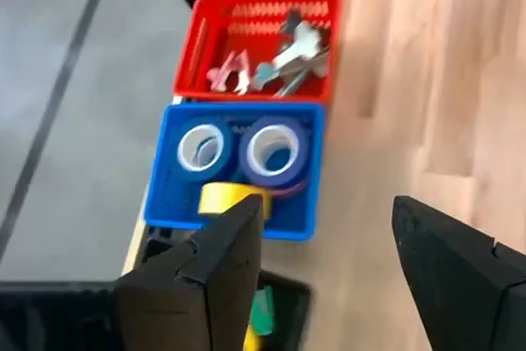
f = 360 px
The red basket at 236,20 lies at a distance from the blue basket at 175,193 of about 194 mm.
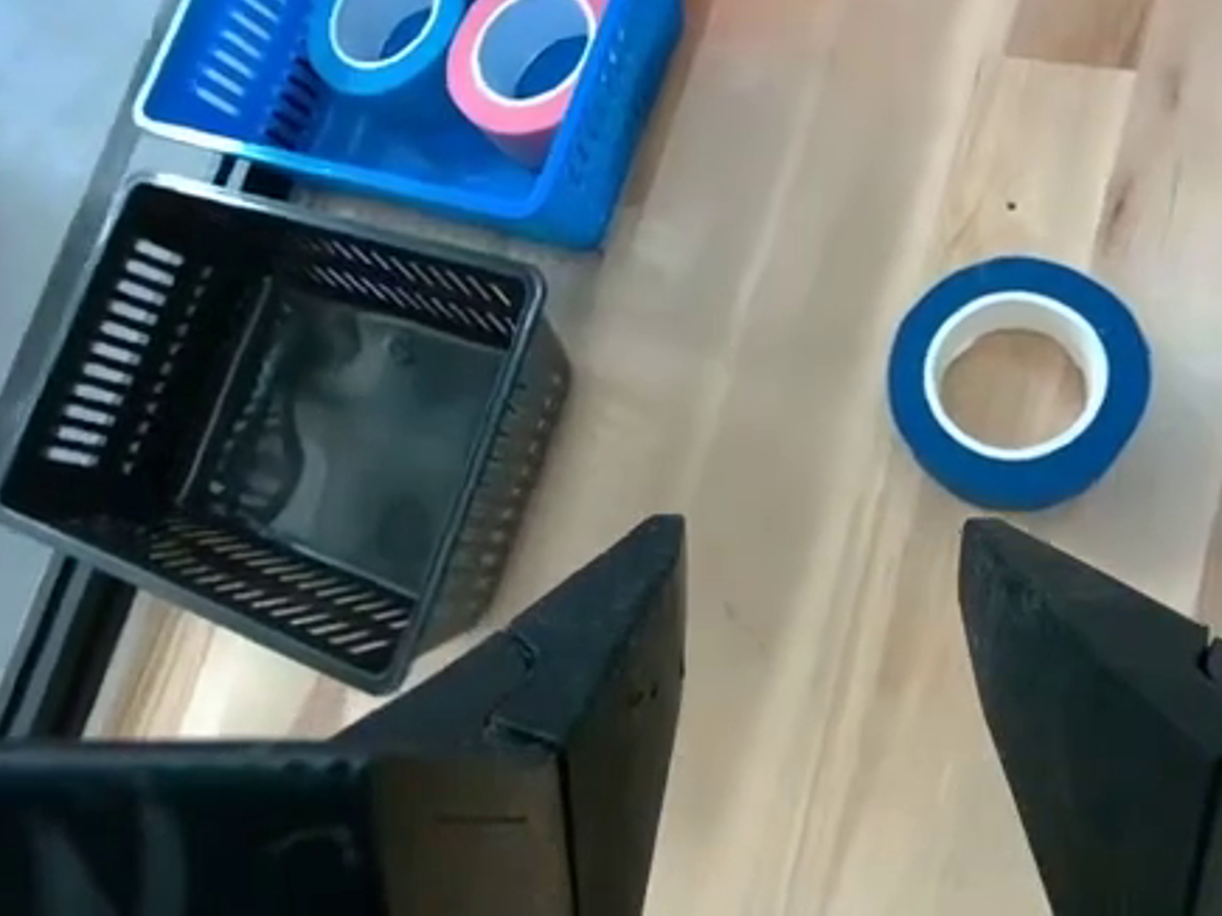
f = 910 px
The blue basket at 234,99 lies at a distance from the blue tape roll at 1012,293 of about 258 mm.
